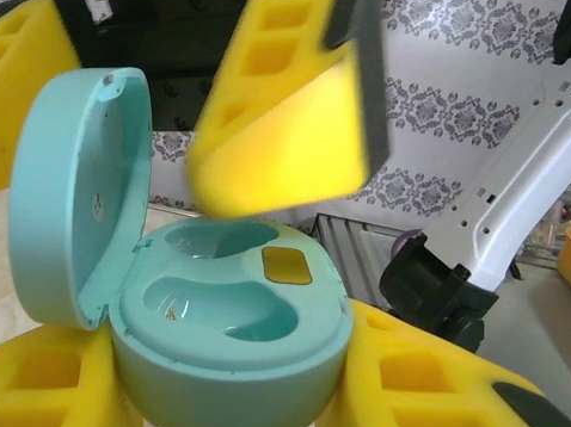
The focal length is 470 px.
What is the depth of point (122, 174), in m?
0.10
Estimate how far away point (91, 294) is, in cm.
7.5
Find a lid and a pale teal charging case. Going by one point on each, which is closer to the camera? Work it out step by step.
Lid: at (63, 202), depth ≈ 5.9 cm
Pale teal charging case: at (228, 313), depth ≈ 8.0 cm
Depths: 5.9 < 8.0
Answer: lid
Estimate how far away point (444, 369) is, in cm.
6.6
